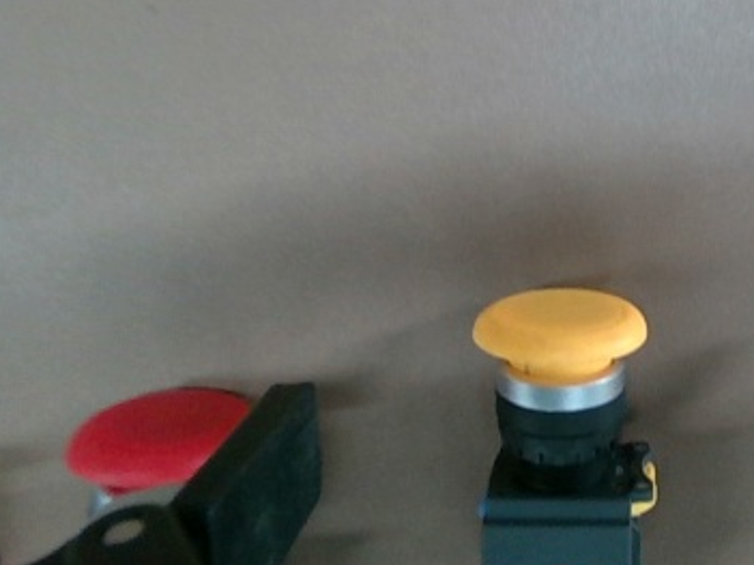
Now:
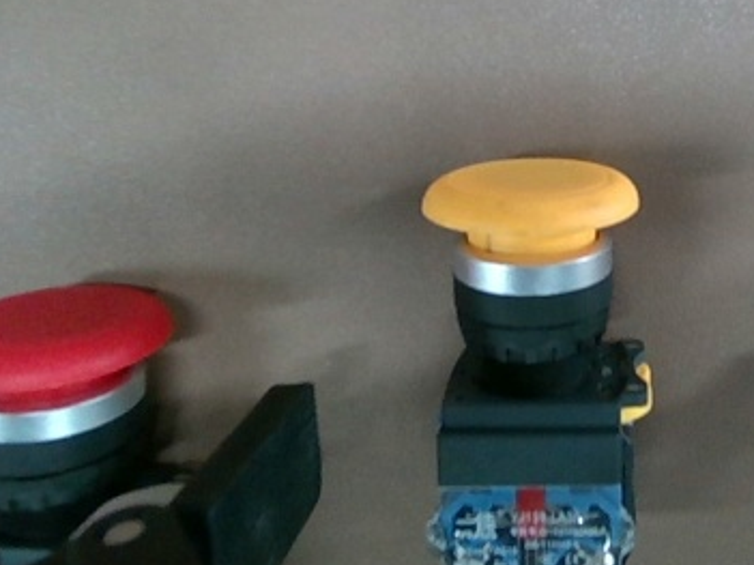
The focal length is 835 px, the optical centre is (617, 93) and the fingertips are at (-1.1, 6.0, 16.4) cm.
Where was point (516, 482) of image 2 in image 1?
out of view
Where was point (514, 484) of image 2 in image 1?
out of view
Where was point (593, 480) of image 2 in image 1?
[608, 564]
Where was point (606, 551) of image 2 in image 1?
out of view
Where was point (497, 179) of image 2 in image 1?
[533, 313]
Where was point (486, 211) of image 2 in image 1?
[525, 343]
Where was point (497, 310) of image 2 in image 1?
[532, 422]
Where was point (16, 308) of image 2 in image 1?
[131, 410]
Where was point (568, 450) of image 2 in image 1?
[588, 539]
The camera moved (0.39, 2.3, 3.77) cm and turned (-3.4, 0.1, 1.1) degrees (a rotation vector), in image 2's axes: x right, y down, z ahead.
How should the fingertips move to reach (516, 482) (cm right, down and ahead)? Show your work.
Match in image 1: out of view, so can't triangulate
Depth ≈ 15.1 cm
Right of the camera = (x - centre x) × depth / focal length = (516 - 617) × 15.1 / 835 = -1.8 cm
Down from the camera = (y - centre y) × depth / focal length = (482 - 93) × 15.1 / 835 = 7.0 cm
Offset = (right, down, depth) - fingertips = (-1.8, 7.0, 15.1) - (-1.1, 6.0, 16.4) = (-0.7, 1.0, -1.3) cm
Between the fingers? yes
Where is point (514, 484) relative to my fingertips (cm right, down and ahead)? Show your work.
Match in image 1: out of view, so can't triangulate
Depth ≈ 15.1 cm
Right of the camera = (x - centre x) × depth / focal length = (514 - 617) × 15.1 / 835 = -1.9 cm
Down from the camera = (y - centre y) × depth / focal length = (484 - 93) × 15.1 / 835 = 7.1 cm
Offset = (right, down, depth) - fingertips = (-1.9, 7.1, 15.1) - (-1.1, 6.0, 16.4) = (-0.8, 1.1, -1.3) cm
Between the fingers? yes
